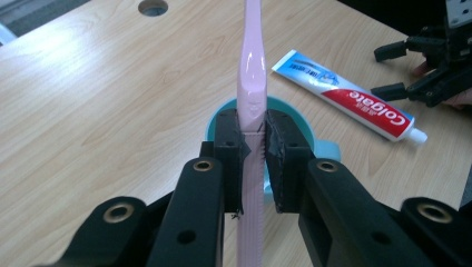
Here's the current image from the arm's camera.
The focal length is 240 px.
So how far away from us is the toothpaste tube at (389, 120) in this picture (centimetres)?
29.5 centimetres from the camera.
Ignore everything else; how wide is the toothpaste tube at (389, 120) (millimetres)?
37 millimetres
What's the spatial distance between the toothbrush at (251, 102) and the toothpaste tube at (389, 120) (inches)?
My estimate is 10.5 inches.
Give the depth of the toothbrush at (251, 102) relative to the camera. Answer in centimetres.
The toothbrush at (251, 102) sits about 10.0 centimetres away.
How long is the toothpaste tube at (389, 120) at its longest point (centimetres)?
Roughly 21.4 centimetres at its longest.
